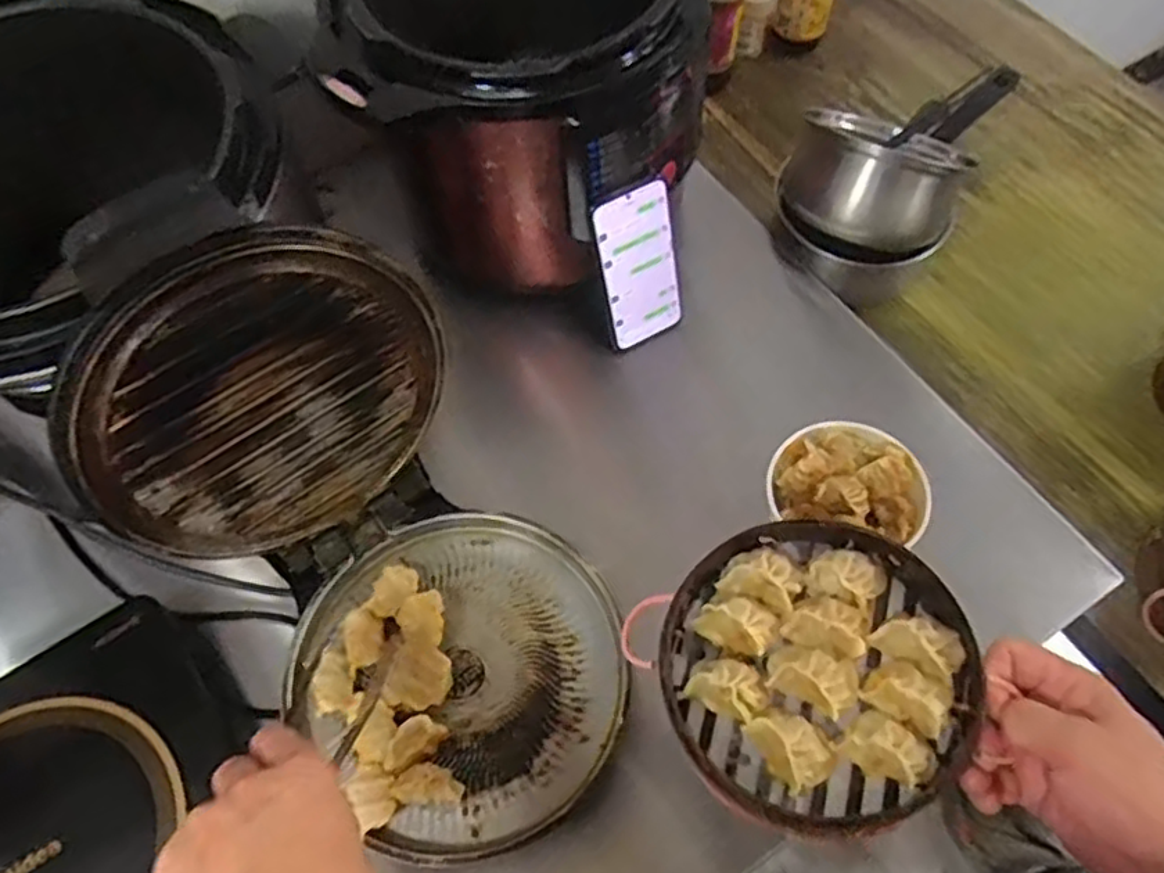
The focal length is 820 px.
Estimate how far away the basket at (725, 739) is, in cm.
45.4
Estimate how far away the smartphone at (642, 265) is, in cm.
73.2
